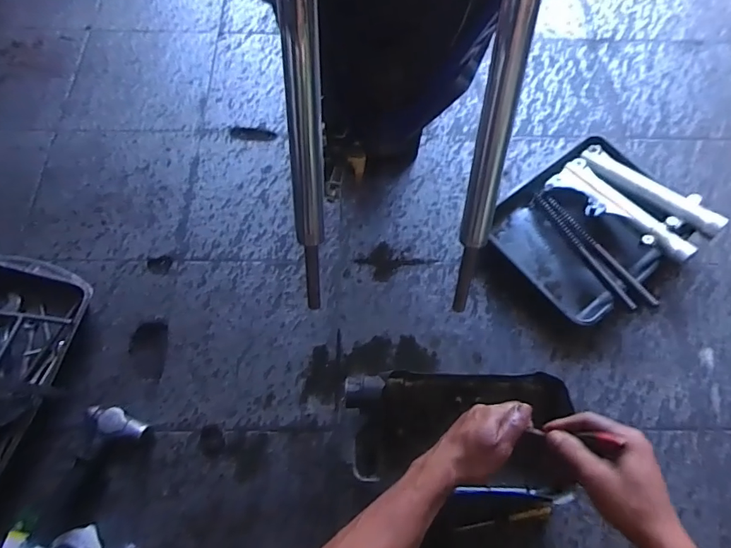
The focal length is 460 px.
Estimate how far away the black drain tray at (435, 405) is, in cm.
69.5
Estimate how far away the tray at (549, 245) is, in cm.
85.0
